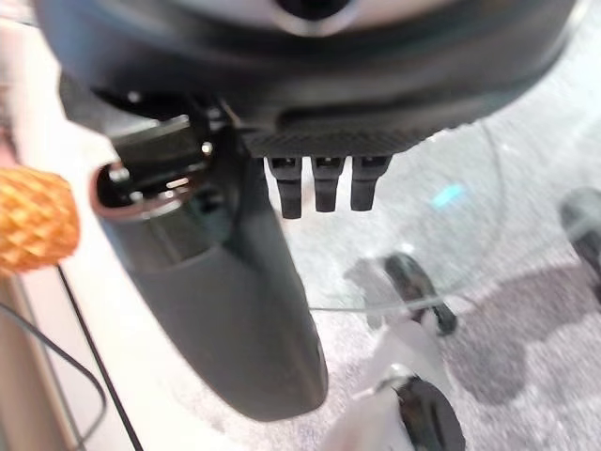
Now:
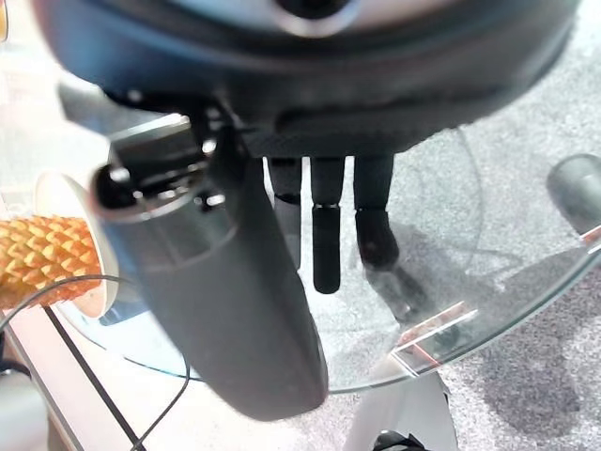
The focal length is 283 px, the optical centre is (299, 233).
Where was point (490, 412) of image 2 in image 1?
[470, 401]
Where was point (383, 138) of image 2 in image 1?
on the gripper
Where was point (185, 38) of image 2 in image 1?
on the gripper
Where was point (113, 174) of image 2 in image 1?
on the gripper
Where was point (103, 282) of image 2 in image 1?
hidden
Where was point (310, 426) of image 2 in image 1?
hidden
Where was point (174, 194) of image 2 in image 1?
on the gripper
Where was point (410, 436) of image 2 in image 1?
[418, 377]
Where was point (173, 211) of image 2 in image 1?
on the gripper
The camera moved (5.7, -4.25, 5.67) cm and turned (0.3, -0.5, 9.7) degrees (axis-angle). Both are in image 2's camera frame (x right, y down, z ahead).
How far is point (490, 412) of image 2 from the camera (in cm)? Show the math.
In image 1: (470, 401)
Lens distortion: small
Without the rotation = (470, 401) rotated by (-0.3, 0.5, -9.7) degrees = (500, 372)
Parallax in y = 372 - 412 = -40 px
Pixels from centre = 372 - 233 = 139 px
Depth = (focal length * move down - pixels from centre * move ahead) / parallax = (283 * (-4.25) - 139 * 5.67) / (-40) = (-1202.75 - 788.13) / (-40) = -1990.88 / (-40) = 49.8 cm
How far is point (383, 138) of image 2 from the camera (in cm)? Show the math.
In image 1: it moves with the camera, so can't triangulate
Estimated depth ≈ 7.2 cm
